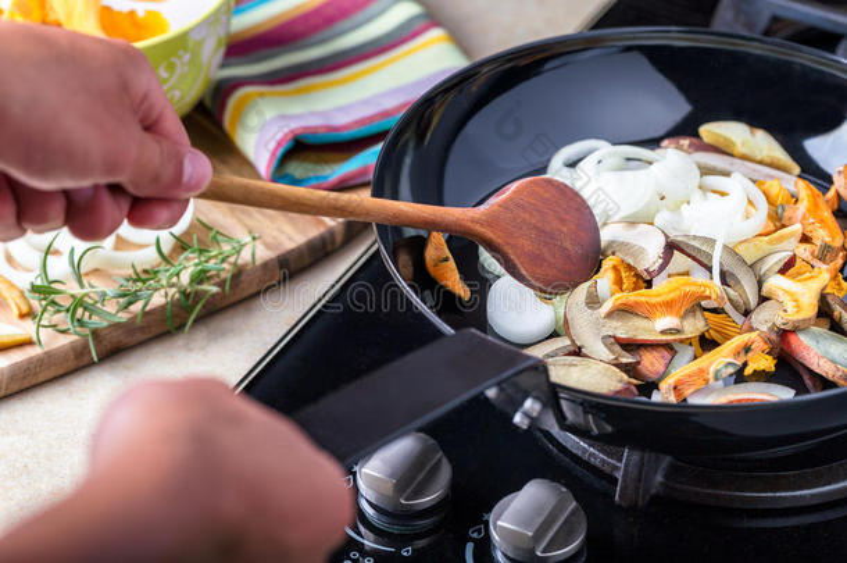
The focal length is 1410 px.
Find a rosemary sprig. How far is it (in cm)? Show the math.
Pixel: (138, 287)
Edge pixels: (35, 314), (254, 256)
Size in the image = sqrt((254 - 35)^2 + (314 - 256)^2) = 227 px
Actual size ≈ 12.5 cm
Distance from the camera = focal length * actual size / size in the image = 1410 * 12.5 / 227 = 77.6 cm
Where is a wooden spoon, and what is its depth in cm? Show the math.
Pixel: (499, 225)
Edge pixels: (210, 184), (599, 242)
Size in the image = sqrt((599 - 210)^2 + (242 - 184)^2) = 393 px
Actual size ≈ 20.5 cm
Distance from the camera = focal length * actual size / size in the image = 1410 * 20.5 / 393 = 73.5 cm
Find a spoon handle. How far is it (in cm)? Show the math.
Pixel: (336, 203)
Edge pixels: (206, 189), (470, 220)
Size in the image = sqrt((470 - 206)^2 + (220 - 189)^2) = 266 px
Actual size ≈ 12.4 cm
Distance from the camera = focal length * actual size / size in the image = 1410 * 12.4 / 266 = 65.7 cm
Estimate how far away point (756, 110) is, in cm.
83.7
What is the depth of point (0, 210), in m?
0.60
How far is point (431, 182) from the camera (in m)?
0.77
